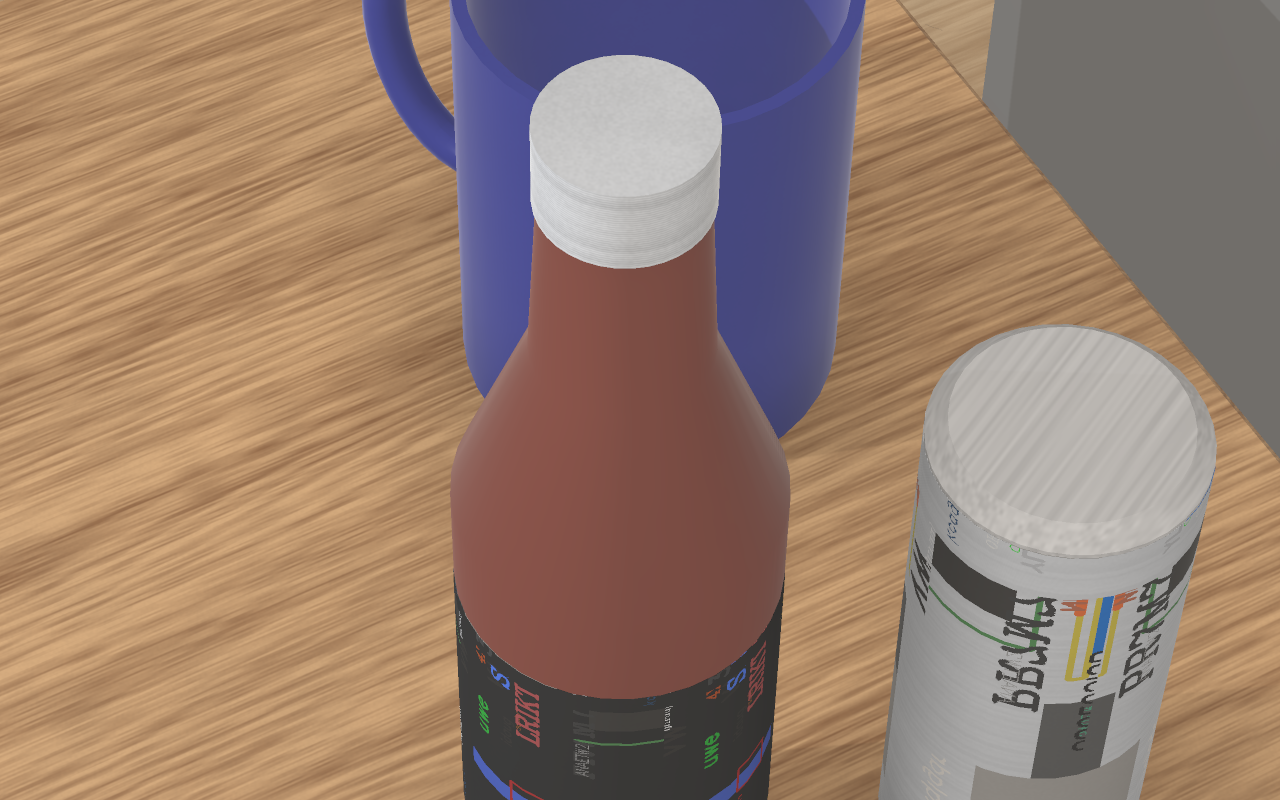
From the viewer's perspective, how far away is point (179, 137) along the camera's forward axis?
866 millimetres

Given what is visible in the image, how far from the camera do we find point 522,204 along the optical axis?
29.38 inches

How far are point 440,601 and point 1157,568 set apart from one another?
196 mm

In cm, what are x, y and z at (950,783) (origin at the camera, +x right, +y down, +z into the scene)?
(6.1, 7.5, 70.0)

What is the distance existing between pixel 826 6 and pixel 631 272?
0.727 ft

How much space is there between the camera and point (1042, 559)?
2.078 ft

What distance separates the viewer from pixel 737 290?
758mm

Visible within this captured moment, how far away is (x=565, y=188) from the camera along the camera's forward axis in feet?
1.806

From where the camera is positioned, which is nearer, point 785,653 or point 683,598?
point 683,598

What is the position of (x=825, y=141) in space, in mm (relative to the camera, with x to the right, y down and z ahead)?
(39, -54, 742)

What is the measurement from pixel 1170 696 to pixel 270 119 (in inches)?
10.36

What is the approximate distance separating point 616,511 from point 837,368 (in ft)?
0.761

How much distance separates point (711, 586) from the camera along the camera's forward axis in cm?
61.2

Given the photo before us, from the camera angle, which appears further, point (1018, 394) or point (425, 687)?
point (425, 687)

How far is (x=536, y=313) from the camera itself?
58.4 centimetres

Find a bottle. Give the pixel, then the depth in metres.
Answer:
(620, 478), 0.595 metres

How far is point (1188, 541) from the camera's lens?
646 millimetres
